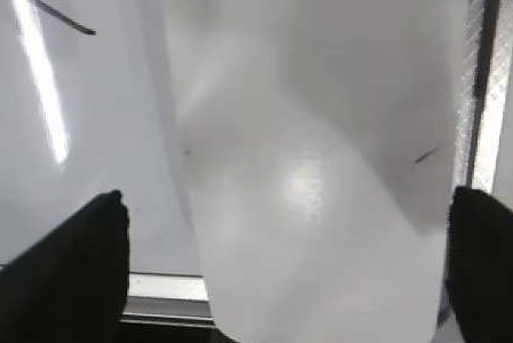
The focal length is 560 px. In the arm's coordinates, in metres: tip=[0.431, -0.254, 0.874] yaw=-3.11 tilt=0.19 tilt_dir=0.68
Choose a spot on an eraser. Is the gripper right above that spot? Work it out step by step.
Eraser: at (317, 107)
Where the gripper would land: (292, 192)
Error right in the picture ≈ 0.006 m
Error up in the picture ≈ 0.022 m
Picture right, in the arm's axes = (cos(yaw), sin(yaw)) = (cos(-3.11), sin(-3.11)) = (-1.000, -0.032)
Picture up, in the arm's axes = (-sin(yaw), cos(yaw)) = (0.032, -1.000)
Move = error right · picture right + error up · picture up = 0.006 · (-1.000, -0.032) + 0.022 · (0.032, -1.000) = (-0.005, -0.022) m
Target = tip + move = (0.431, -0.254) + (-0.005, -0.022) = (0.426, -0.276) m
Distance to move = √((-0.005)² + (-0.022)²) = 0.023 m
Lined up (within 0.02 m)? 0.023 ≥ 0.02, so no
